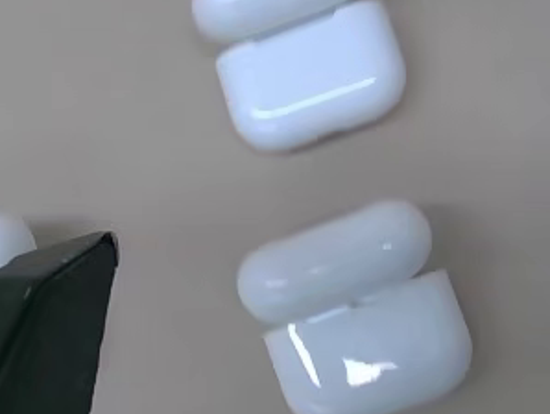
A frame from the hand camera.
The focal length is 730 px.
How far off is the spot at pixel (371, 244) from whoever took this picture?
17.3 centimeters
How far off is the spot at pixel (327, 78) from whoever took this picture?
18.3 centimeters
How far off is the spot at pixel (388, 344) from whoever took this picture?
17.1 centimeters
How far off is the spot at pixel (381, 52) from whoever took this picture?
18.2 centimeters
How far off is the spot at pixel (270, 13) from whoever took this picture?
18.4 centimeters
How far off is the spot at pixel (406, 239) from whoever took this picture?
17.2 centimeters
